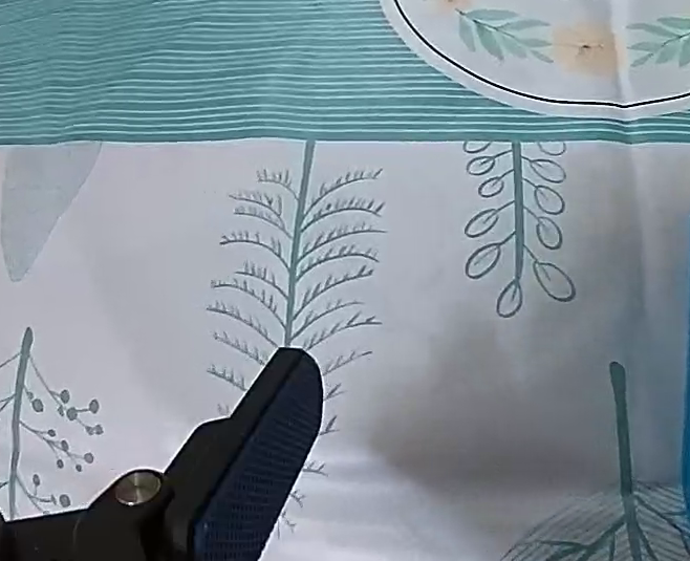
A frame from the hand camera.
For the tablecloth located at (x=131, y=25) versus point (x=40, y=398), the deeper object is the tablecloth located at (x=131, y=25).
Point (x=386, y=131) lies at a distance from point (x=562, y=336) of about 10.5 cm.
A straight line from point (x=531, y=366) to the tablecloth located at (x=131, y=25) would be 25.5 cm long.
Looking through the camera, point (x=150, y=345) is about 23.4 cm away.
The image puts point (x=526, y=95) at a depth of 24.2 cm.
